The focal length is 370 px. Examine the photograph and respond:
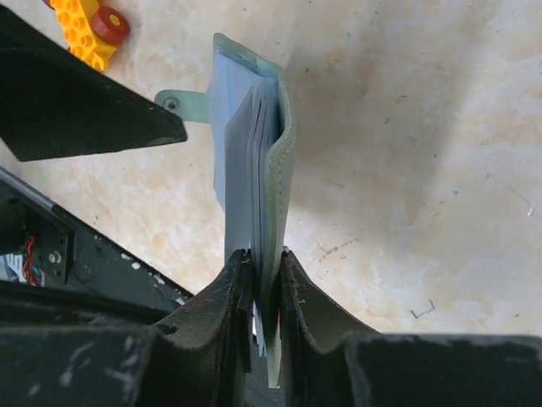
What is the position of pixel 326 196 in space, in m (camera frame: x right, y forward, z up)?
(0.036, 0.237, 0.005)

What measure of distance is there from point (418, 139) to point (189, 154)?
17.4 centimetres

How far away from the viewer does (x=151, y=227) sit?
0.333 meters

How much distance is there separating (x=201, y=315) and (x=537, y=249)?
0.180 meters

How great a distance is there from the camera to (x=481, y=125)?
18.6cm

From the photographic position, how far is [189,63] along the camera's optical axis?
0.917 ft

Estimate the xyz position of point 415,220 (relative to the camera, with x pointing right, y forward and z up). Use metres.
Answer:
(0.083, 0.210, -0.010)

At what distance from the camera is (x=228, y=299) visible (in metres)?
0.091

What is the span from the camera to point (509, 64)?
0.176 metres

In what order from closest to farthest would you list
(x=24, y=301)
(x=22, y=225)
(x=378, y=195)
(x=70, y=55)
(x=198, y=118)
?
(x=24, y=301)
(x=70, y=55)
(x=378, y=195)
(x=198, y=118)
(x=22, y=225)

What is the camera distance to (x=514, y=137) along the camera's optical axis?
0.179 metres

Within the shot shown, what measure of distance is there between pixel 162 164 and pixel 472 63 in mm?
237

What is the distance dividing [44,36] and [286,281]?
128 mm

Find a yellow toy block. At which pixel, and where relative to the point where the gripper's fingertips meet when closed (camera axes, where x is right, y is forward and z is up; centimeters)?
[90,30], offset (-14.2, 14.3, 15.9)

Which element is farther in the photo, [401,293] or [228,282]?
[401,293]

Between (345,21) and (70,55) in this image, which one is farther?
(345,21)

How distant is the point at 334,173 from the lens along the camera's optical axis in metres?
0.232

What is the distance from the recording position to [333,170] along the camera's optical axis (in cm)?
23.2
